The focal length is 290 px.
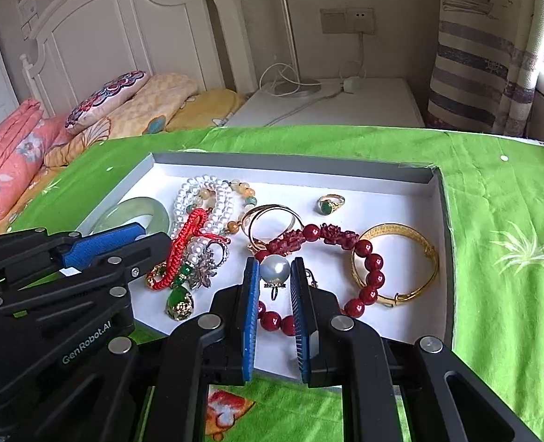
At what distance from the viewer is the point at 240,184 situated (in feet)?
0.845

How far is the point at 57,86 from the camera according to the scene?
3.851ft

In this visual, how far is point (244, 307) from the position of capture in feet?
0.296

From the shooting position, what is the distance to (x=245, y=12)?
789 mm

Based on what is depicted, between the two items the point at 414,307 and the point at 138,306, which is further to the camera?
the point at 138,306

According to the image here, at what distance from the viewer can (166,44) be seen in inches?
35.47

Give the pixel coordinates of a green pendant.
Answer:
(180, 300)

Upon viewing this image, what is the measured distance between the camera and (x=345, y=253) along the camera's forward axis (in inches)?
7.57

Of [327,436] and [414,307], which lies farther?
[414,307]

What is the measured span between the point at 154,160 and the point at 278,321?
236 mm

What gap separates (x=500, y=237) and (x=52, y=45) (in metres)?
1.837

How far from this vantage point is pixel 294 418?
124mm

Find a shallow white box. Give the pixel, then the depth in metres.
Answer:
(410, 188), 0.213 metres

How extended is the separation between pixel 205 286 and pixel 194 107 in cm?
84.0

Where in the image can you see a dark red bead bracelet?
[368, 262]

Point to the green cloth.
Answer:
[527,244]

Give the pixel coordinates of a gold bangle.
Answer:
[420, 262]

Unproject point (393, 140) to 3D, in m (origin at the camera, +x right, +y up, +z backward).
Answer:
(0.133, 0.086, -0.286)

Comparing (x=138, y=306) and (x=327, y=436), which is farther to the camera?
(x=138, y=306)

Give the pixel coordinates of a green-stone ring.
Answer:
(331, 204)

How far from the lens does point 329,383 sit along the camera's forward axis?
0.068 meters

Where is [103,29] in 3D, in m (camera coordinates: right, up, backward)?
(-0.750, 0.819, -0.887)

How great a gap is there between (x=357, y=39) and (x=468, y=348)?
936 mm
